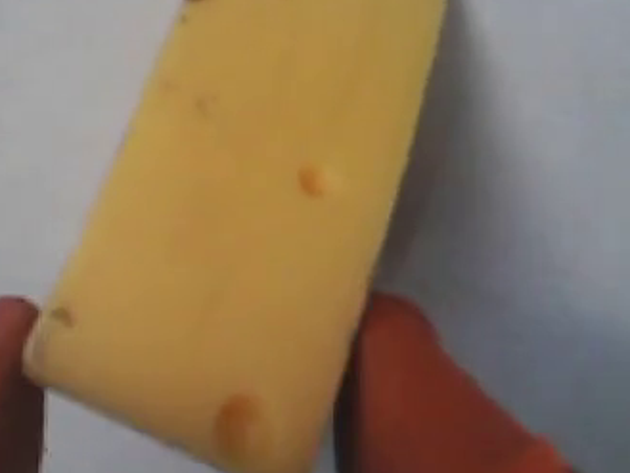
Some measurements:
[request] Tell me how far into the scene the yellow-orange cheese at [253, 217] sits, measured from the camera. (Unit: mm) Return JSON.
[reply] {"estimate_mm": 108}
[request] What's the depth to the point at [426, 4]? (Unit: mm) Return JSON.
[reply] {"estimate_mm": 123}
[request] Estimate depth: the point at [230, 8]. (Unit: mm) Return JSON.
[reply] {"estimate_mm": 116}
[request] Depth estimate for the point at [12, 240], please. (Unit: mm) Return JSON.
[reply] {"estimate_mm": 153}
